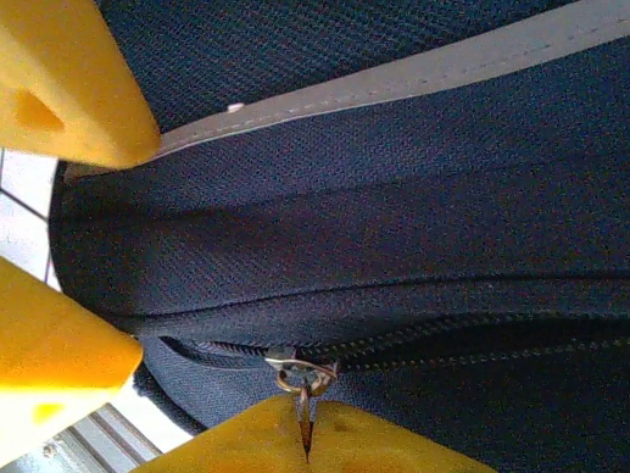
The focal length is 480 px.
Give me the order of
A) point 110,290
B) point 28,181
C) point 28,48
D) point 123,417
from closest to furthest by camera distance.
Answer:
point 28,48 < point 110,290 < point 123,417 < point 28,181

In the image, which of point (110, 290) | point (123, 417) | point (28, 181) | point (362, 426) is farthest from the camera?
point (28, 181)

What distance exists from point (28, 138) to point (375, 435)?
66 millimetres

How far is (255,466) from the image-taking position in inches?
2.69

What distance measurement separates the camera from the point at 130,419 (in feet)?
1.06

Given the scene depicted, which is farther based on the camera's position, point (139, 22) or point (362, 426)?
point (139, 22)

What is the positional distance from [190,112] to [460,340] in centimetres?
6.7

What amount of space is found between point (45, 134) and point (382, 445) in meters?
0.07

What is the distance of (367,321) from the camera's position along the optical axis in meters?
0.08

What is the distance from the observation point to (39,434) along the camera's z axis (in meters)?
0.09

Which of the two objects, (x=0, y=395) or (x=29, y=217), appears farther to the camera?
(x=29, y=217)

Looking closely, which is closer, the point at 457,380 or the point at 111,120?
the point at 111,120

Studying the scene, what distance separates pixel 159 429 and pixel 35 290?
24.4 centimetres

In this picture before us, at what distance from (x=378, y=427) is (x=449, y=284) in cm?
2.5

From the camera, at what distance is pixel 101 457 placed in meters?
0.35

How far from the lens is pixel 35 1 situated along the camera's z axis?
0.06m

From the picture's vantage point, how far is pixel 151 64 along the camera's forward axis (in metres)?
0.10

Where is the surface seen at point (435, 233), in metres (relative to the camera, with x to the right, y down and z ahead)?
(0.020, 0.000, 0.082)

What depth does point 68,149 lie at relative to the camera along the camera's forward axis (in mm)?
67

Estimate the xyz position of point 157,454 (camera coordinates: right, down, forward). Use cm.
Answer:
(-10.4, 14.4, 30.9)

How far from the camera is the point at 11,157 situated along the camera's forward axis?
40.5 centimetres

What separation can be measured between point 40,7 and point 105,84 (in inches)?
0.45

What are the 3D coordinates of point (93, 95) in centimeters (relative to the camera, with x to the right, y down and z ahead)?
(-3.0, -1.9, 6.4)
